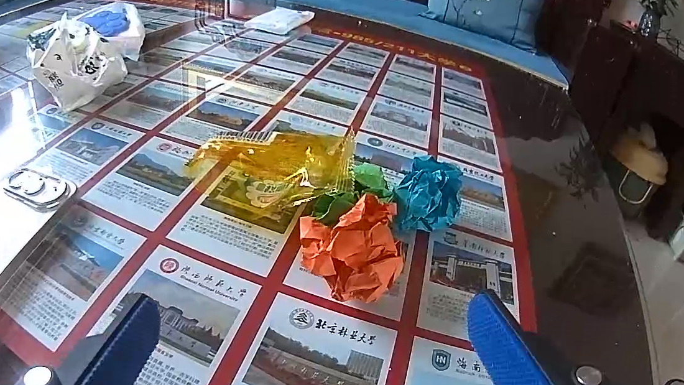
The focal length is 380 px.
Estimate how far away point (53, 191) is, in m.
0.227
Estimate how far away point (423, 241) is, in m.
0.266
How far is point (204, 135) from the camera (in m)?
0.334
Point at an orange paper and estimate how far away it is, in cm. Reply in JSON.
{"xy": [359, 257], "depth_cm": 19.4}
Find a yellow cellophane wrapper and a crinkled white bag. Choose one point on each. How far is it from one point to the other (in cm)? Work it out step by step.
Yellow cellophane wrapper: at (279, 168), depth ≈ 27.0 cm
Crinkled white bag: at (75, 64), depth ≈ 34.3 cm
Gap across the image ≈ 26.5 cm
Depth gap = 34.3 − 27.0 = 7.3 cm
Distance = √(gap across the image² + depth gap²) = √(26.5² + 7.3²) = 27.5 cm
